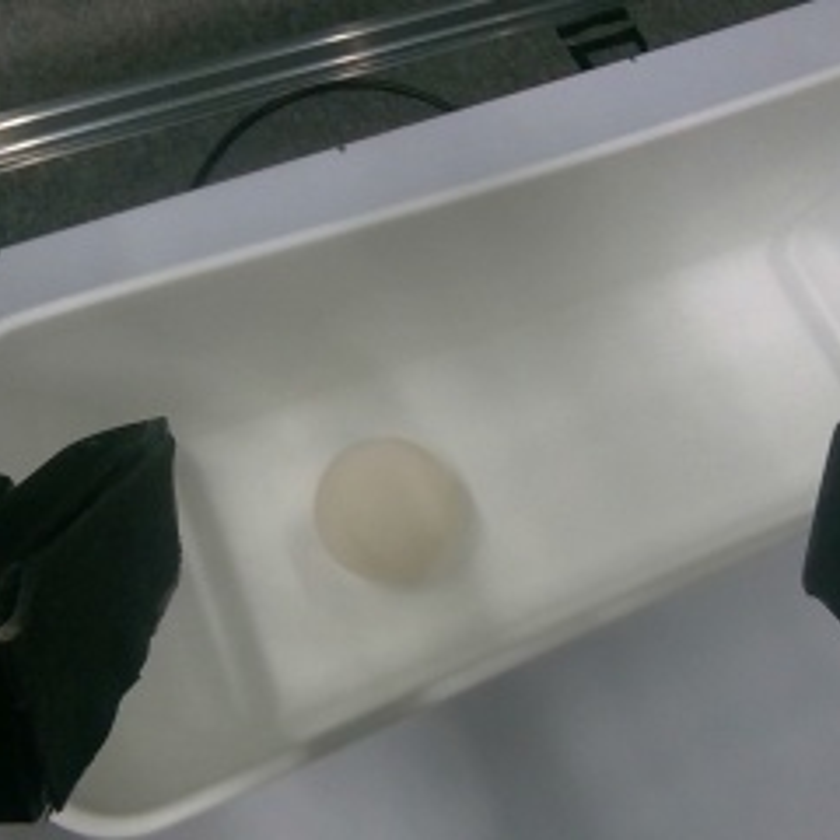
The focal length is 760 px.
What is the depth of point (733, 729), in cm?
22.4
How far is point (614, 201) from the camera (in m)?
0.20
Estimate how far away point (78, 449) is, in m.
0.08
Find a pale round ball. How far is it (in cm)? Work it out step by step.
Position in the image: (393, 509)
Edges: (316, 514), (474, 514)
Apparent span = 474 - 316 = 158 px
True span ≈ 4.9 cm
Depth = focal length * true span / apparent span = 760 * 4.9 / 158 = 23.6 cm
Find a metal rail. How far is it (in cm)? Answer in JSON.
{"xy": [110, 120], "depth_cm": 109.6}
